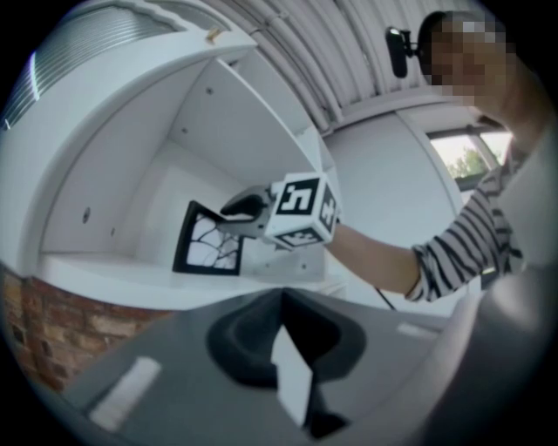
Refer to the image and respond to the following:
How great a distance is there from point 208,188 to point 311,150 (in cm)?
38.4

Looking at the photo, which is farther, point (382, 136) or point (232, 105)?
point (382, 136)

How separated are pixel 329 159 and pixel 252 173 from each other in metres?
0.50

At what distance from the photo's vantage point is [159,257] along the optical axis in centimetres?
22.3

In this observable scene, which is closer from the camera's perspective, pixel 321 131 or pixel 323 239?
pixel 323 239

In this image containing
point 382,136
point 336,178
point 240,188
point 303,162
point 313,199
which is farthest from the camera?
point 382,136

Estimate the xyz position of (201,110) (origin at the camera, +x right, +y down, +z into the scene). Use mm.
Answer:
(-163, -235, 199)

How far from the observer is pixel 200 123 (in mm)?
227

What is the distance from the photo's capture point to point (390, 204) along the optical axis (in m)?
0.74

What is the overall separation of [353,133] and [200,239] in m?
1.55

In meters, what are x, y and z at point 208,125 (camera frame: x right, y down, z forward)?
(-0.161, -0.221, 0.234)

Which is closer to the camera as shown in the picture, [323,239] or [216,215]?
[323,239]

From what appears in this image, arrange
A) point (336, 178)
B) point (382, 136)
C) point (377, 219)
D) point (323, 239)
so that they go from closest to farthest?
point (323, 239) → point (336, 178) → point (377, 219) → point (382, 136)

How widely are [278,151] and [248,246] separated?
0.30 m

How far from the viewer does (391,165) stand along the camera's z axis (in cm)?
78.9

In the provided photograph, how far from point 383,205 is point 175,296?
3.497 feet

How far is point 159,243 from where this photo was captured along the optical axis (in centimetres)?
22.7

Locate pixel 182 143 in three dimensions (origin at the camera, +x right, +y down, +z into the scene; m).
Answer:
(-0.260, -0.213, 0.271)

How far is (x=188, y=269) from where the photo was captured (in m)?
0.17

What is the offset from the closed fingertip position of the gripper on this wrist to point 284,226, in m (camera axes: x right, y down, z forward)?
(-0.003, -0.049, 0.035)

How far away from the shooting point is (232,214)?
0.25m

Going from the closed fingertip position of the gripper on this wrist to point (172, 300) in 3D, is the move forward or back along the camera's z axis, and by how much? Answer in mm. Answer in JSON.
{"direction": "back", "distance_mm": 43}

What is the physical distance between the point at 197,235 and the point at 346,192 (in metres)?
1.05

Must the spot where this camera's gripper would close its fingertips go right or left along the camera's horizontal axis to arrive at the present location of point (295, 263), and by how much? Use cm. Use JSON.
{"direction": "right", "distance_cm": 3.2}

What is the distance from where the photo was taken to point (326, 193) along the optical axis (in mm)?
146

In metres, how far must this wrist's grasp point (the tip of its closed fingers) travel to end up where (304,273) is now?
0.23

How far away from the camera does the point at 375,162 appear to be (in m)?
0.88
